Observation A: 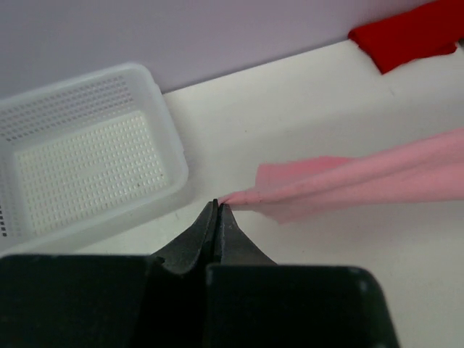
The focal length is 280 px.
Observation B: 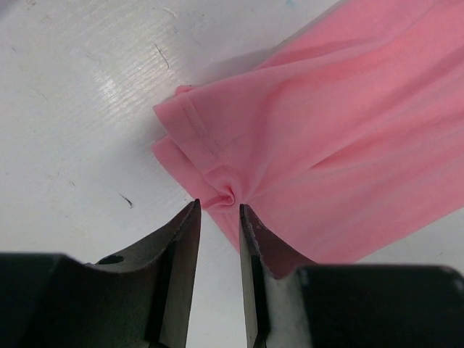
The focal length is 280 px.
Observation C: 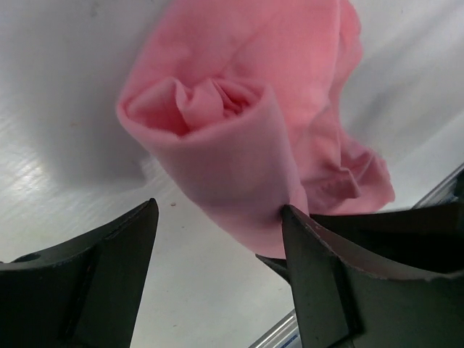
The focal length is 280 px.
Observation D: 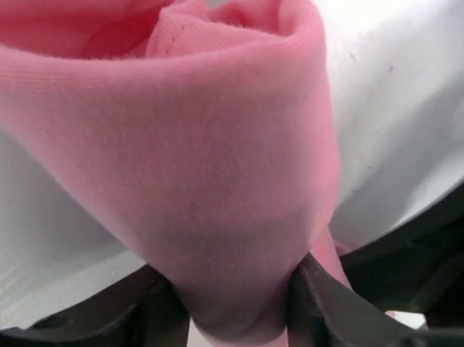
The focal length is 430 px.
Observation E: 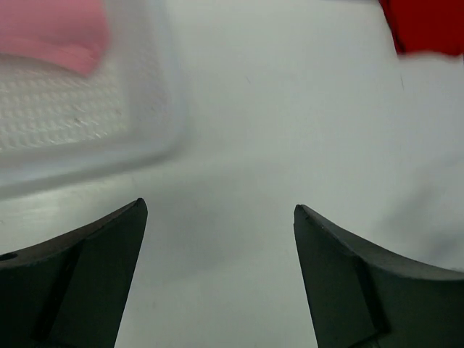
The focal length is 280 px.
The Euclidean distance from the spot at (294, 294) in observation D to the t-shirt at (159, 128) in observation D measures 5.1 centimeters.
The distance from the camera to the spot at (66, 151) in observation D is 8.8 centimeters.
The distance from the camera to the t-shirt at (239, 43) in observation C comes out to 12.8 centimeters.
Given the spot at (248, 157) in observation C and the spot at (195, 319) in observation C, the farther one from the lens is the spot at (195, 319) in observation C.
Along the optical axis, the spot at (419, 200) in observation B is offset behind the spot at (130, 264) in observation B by 17.5 centimeters.
